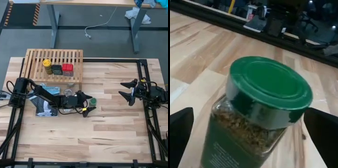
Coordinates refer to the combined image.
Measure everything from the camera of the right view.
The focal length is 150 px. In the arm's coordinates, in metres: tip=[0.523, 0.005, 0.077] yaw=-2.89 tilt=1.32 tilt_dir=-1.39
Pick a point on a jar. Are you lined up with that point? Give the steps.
Jar: pixel (263, 103)
Going straight down, the gripper lands at: (223, 167)
Gap right in the picture ≈ -0.004 m
Gap up in the picture ≈ -0.027 m, ignoring height (the point only appears above the landing spot because of the viewpoint)
Picture right, in the arm's axes = (cos(yaw), sin(yaw)) = (cos(-2.89), sin(-2.89)) = (-0.969, -0.249)
Picture up, in the arm's axes = (-sin(yaw), cos(yaw)) = (0.249, -0.969)
Move = gap right × picture right + gap up × picture up = -0.004 × (-0.969, -0.249) + (-0.027) × (0.249, -0.969) = (-0.003, 0.027) m
Goal = tip + move = (0.523, 0.005) + (-0.003, 0.027) = (0.520, 0.032) m
Distance to move = √((-0.003)² + 0.027²) = 0.027 m
Lined up (within 0.02 m)? 0.027 ≥ 0.02, so no
